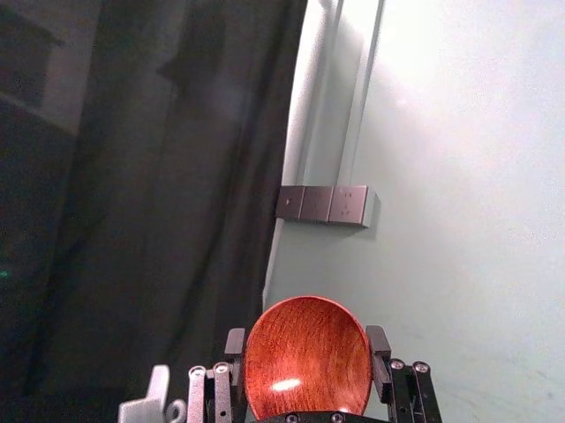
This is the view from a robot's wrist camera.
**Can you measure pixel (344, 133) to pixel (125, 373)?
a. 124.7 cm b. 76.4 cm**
b. 76.4 cm

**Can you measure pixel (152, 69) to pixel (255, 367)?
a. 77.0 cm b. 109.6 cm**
a. 77.0 cm

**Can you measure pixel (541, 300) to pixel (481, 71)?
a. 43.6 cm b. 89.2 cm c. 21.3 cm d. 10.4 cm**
a. 43.6 cm

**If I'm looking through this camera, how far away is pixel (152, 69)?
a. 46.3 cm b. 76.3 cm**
b. 76.3 cm

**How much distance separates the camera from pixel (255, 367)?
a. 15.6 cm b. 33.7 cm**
a. 15.6 cm

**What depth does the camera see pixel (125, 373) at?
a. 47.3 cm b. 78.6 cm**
b. 78.6 cm

